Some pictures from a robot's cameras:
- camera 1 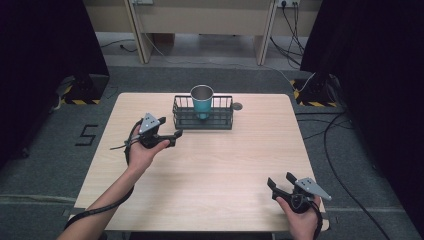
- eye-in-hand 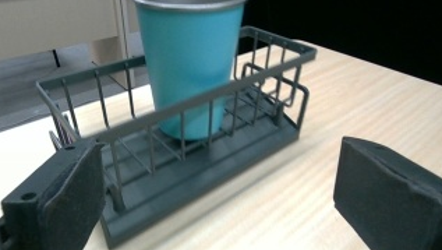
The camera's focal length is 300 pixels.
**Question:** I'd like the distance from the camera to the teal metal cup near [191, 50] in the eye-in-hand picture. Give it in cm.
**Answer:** ~21.1 cm.

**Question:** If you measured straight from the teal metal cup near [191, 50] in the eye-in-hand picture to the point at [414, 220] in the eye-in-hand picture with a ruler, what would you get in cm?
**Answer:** ~17.1 cm.

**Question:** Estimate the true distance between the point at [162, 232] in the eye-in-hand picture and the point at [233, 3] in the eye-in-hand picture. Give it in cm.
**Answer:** ~17.5 cm.

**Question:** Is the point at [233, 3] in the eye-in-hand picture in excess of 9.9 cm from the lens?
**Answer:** Yes.

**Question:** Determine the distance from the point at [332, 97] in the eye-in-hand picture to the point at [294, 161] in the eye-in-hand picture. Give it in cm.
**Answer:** ~16.2 cm.

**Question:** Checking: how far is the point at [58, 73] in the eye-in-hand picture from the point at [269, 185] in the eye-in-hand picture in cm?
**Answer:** ~205.0 cm.

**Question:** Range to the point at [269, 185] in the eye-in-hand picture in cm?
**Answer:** ~28.4 cm.

